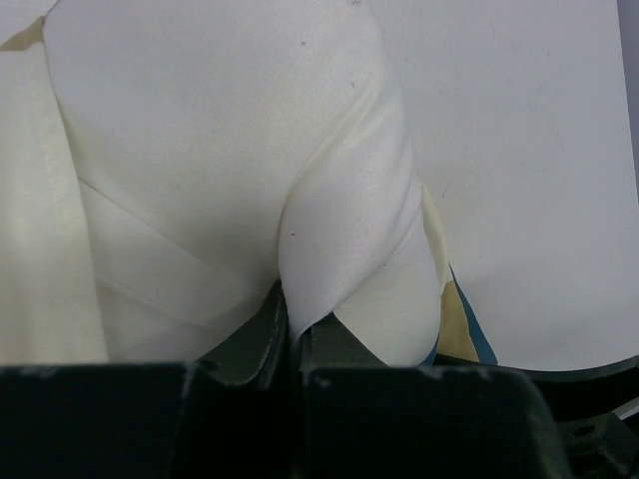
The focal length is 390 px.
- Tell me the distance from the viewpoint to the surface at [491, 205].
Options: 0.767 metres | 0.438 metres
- 0.438 metres
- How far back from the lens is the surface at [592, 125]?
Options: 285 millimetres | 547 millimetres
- 547 millimetres
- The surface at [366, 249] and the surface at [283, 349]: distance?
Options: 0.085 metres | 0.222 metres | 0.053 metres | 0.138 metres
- 0.053 metres
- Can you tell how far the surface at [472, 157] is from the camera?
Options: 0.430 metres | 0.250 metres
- 0.430 metres
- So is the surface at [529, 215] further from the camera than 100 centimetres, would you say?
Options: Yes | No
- No
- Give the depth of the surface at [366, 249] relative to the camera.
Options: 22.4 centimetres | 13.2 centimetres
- 13.2 centimetres
